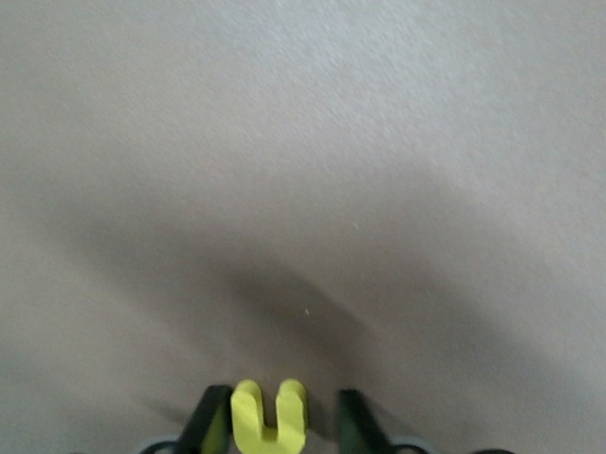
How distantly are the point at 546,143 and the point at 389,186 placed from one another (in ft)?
0.153

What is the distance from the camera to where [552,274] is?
0.460 ft

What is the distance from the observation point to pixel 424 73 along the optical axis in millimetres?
135

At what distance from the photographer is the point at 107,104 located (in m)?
0.146

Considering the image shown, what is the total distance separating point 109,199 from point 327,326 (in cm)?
8.0

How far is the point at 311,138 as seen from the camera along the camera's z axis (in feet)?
0.464

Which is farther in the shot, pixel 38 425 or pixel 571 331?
pixel 38 425

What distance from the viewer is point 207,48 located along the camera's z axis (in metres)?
0.140

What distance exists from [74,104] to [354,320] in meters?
0.110

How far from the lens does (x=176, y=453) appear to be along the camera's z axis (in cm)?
11.8

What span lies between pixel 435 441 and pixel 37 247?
14.5cm

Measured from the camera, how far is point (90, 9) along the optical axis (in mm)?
142

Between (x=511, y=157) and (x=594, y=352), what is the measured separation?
66mm

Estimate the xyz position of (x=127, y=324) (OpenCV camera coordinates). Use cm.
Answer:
(-5.8, 3.2, 15.6)

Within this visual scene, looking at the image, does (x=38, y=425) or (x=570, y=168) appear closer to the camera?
(x=570, y=168)

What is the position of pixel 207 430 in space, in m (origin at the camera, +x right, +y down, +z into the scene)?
(-0.027, 0.058, 0.134)

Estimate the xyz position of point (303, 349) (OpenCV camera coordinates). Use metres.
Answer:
(0.000, 0.040, 0.151)

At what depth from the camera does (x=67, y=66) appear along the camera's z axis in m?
0.145

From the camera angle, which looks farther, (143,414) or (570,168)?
(143,414)

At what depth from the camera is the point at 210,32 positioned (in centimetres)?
14.0

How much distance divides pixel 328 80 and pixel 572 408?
5.00 inches
